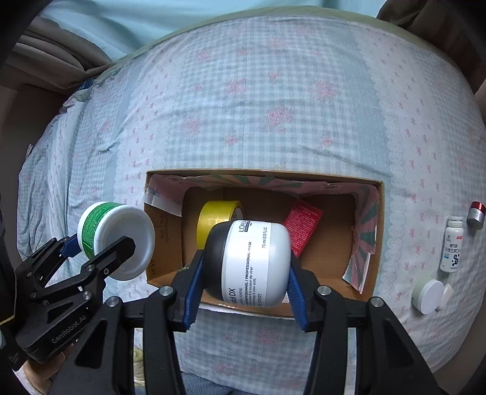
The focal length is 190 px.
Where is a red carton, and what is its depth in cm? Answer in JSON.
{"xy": [302, 225], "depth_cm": 23.4}
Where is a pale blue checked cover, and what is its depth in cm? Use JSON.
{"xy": [273, 106], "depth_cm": 28.1}
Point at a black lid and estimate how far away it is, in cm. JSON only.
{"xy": [215, 261], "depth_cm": 9.9}
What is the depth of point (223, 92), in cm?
30.6
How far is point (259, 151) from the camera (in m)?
0.289
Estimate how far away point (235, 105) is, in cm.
30.0
